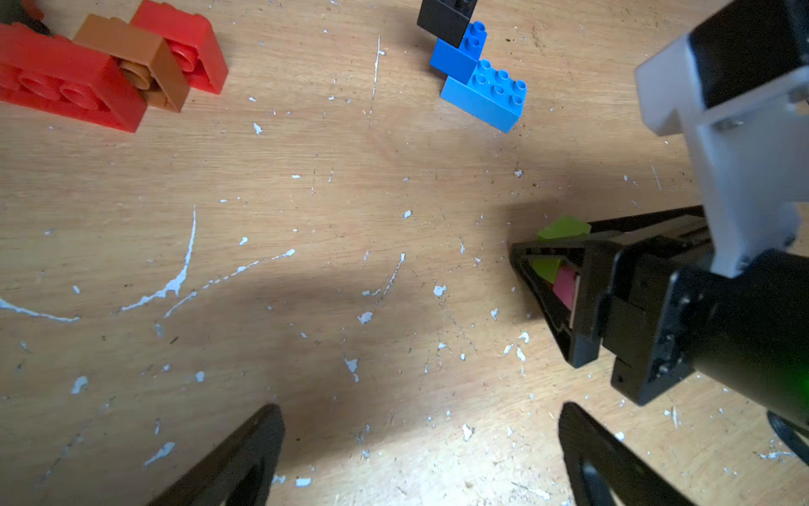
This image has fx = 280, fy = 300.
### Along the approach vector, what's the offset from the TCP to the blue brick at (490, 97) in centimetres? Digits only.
18

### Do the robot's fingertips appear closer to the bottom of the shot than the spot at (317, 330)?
yes

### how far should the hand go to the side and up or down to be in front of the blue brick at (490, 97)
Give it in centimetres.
right by 6, then up by 9

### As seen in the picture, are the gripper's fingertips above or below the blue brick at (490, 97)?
below

